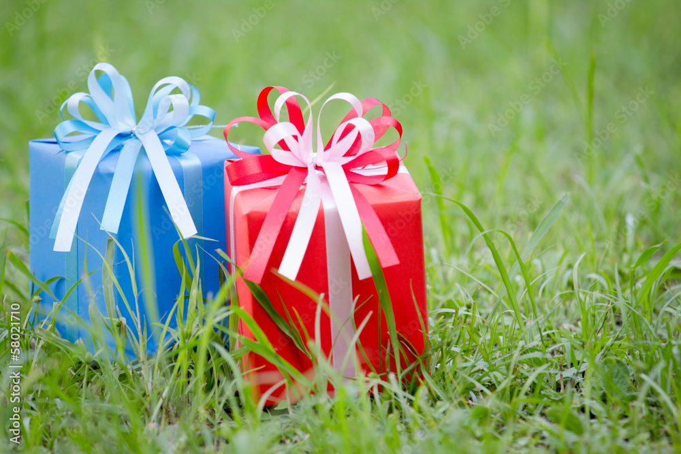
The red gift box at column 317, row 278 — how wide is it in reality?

9.9 centimeters

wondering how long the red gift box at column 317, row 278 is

15.5 centimeters

